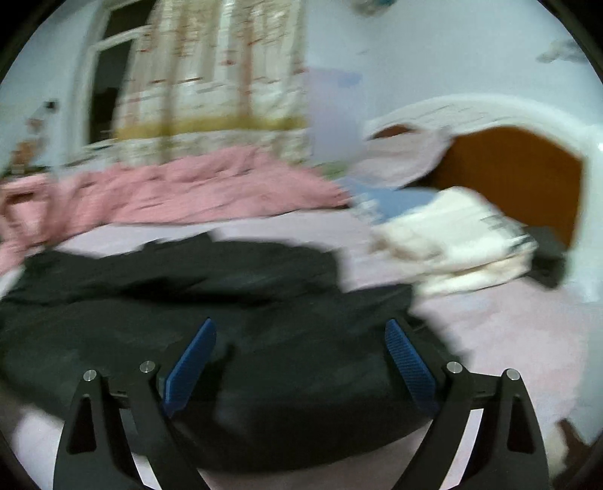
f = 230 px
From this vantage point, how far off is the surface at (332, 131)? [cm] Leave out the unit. 134
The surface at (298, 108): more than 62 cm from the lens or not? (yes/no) Yes.
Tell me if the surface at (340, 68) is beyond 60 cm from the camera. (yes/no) Yes.
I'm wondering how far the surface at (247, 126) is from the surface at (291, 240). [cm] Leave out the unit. 102
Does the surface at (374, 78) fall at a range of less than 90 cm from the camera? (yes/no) No.
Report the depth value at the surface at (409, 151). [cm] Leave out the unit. 81
